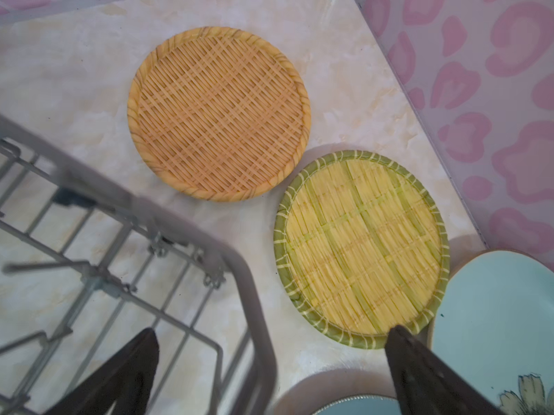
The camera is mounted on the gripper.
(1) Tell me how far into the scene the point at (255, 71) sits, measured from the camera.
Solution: ~0.253 metres.
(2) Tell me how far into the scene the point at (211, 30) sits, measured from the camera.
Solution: ~0.244 metres.
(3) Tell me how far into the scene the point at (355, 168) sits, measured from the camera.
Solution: ~0.248 metres.
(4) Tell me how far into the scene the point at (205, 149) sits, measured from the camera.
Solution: ~0.229 metres.
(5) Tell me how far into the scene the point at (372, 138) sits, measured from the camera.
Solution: ~0.278 metres.
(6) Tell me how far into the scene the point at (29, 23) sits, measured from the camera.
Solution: ~0.236 metres.
